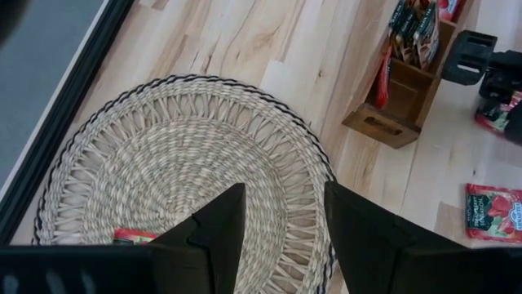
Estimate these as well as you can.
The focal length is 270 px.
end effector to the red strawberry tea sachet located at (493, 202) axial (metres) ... 0.174
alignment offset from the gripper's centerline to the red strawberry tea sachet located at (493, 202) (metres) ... 0.264 to the right and 0.110 down
